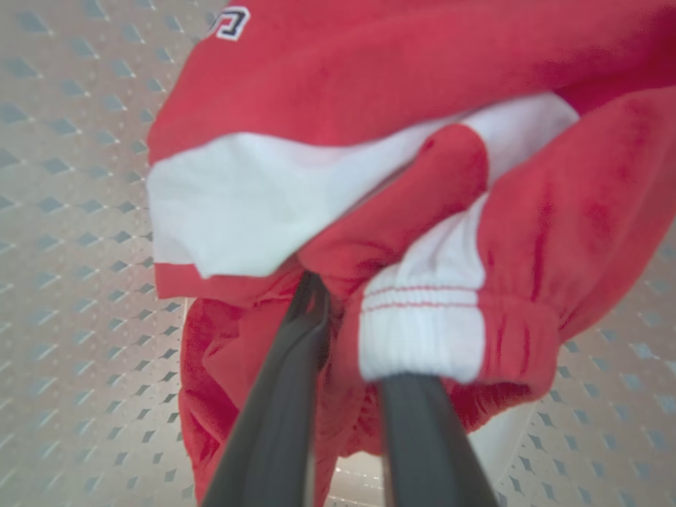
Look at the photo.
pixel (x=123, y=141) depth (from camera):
0.15m
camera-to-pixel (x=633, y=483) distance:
0.10m
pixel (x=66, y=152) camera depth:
0.13m
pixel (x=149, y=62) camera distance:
0.14m
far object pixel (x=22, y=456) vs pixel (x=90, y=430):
Pixel (x=90, y=430)
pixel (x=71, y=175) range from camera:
0.13m
